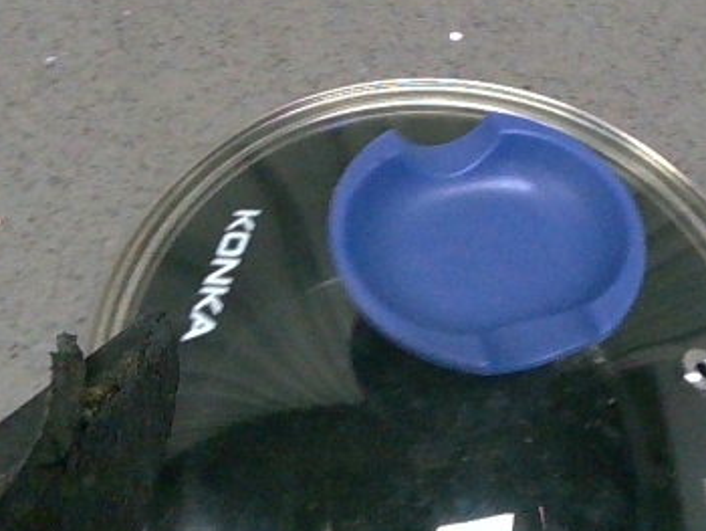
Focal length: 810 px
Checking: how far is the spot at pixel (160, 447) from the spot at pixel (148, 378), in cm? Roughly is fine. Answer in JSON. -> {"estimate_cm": 1}
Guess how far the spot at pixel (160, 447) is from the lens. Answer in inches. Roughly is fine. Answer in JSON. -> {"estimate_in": 4}
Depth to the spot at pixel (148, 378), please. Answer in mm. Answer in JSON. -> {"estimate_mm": 93}
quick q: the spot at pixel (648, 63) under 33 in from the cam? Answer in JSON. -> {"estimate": true}
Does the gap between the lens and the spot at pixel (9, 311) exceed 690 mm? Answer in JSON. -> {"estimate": false}
